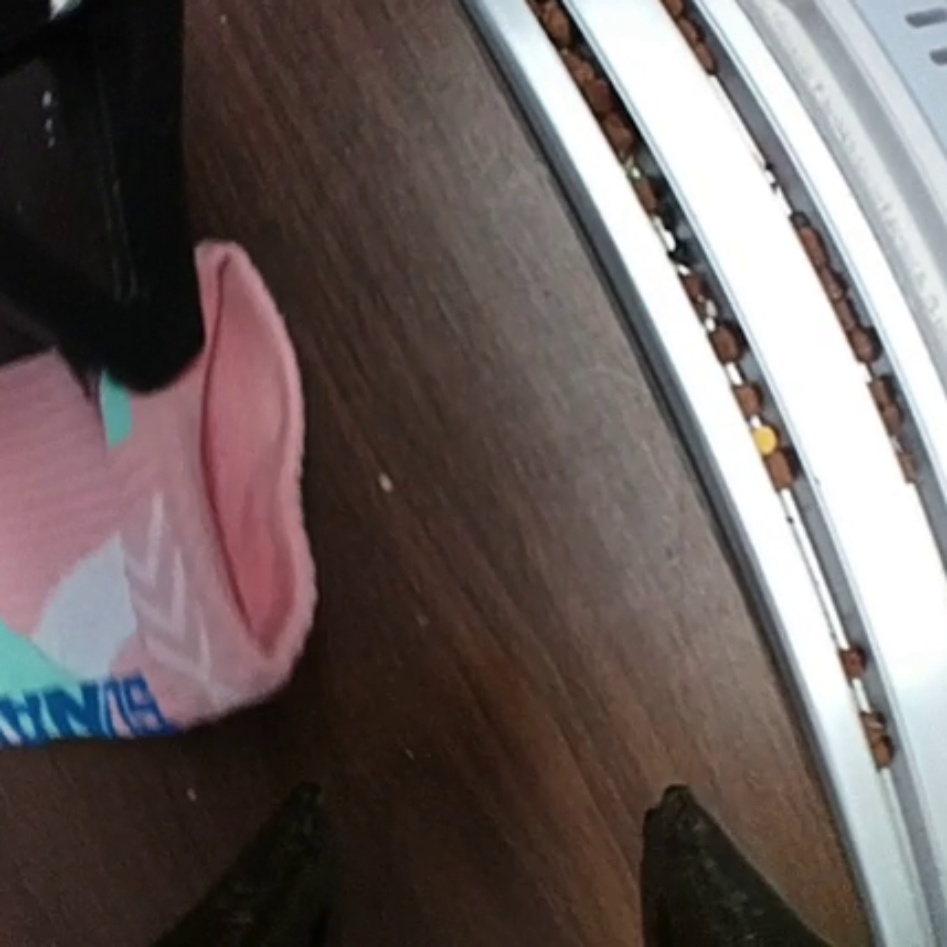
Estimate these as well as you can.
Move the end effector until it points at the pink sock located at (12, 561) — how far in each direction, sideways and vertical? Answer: left by 4.1 in, up by 0.2 in
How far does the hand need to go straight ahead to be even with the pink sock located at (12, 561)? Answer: roughly 2.0 in
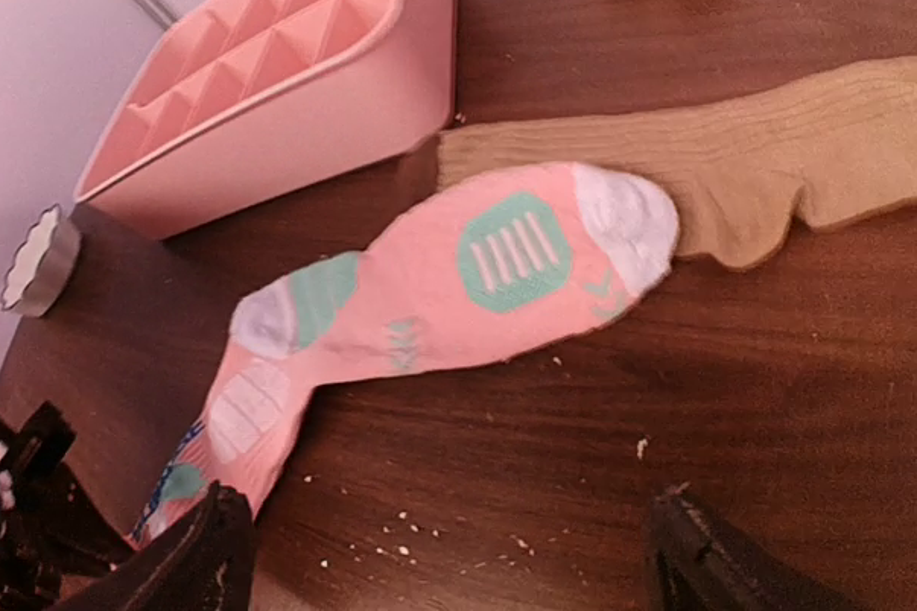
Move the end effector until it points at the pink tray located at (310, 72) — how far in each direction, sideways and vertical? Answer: left by 2.5 in, up by 2.7 in
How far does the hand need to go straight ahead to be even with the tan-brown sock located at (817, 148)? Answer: roughly 4.5 in
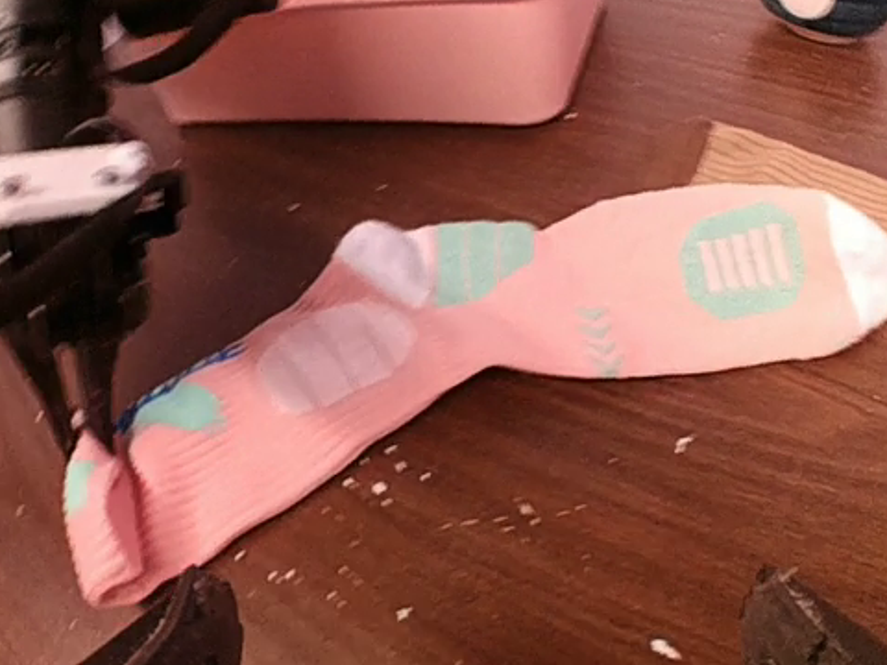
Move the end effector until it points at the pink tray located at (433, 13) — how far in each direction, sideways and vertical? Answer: left by 0.9 in, up by 3.6 in
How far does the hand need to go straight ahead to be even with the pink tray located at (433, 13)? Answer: roughly 10.1 in
